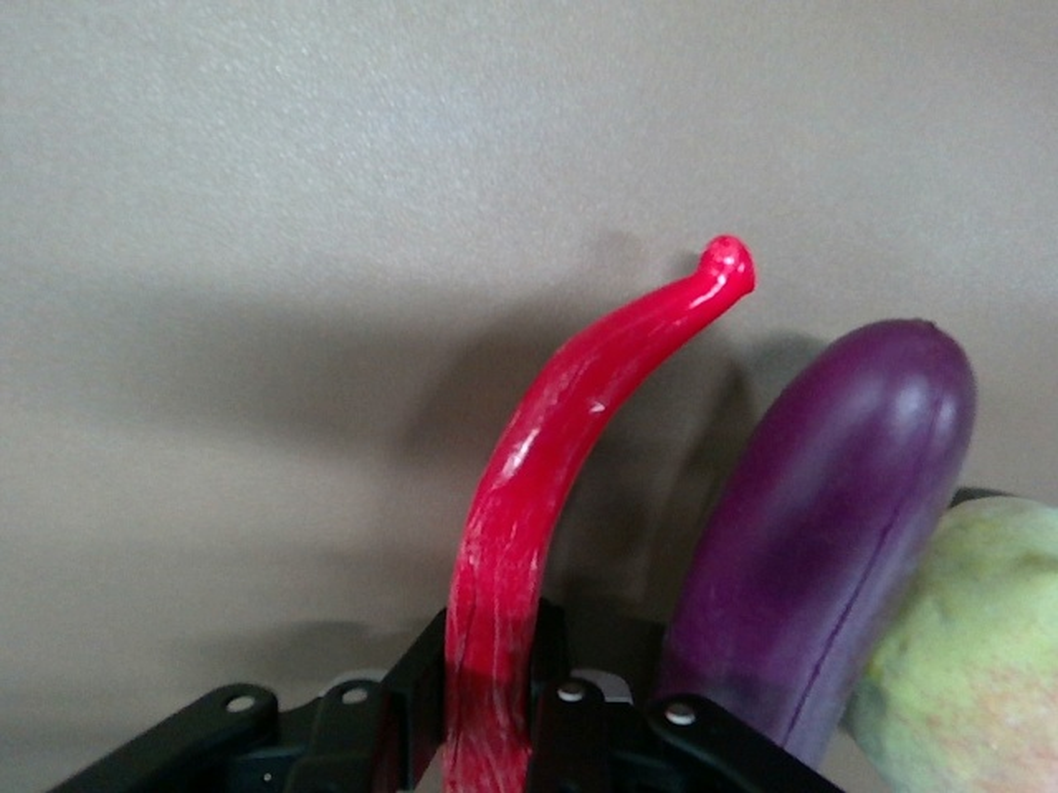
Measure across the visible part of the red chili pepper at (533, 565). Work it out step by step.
True size: about 10.6 cm
Edge pixels: (445, 761), (661, 287)
Size in the image = sqrt((661 - 445)^2 + (761 - 287)^2) = 521 px
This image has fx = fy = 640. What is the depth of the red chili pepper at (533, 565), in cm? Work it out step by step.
Depth = focal length * true size / size in the image = 640 * 10.6 / 521 = 13.0 cm
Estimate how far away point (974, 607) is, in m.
0.13
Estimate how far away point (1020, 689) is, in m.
0.12
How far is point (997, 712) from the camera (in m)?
0.12
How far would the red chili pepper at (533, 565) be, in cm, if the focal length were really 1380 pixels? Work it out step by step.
Depth = focal length * true size / size in the image = 1380 * 10.6 / 521 = 28.1 cm
